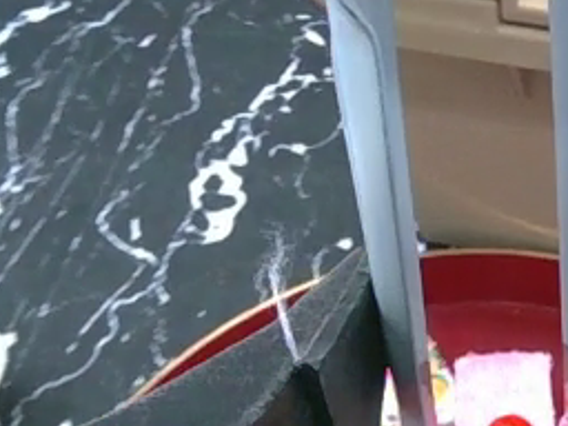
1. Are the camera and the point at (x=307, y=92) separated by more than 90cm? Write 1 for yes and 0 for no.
0
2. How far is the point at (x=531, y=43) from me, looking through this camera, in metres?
0.247m.
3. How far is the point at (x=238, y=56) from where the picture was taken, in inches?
19.5in.
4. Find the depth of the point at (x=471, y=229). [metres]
0.377m.
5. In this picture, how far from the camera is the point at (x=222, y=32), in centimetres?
50.7cm.
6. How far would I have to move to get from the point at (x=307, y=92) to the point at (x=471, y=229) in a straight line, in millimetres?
132mm.
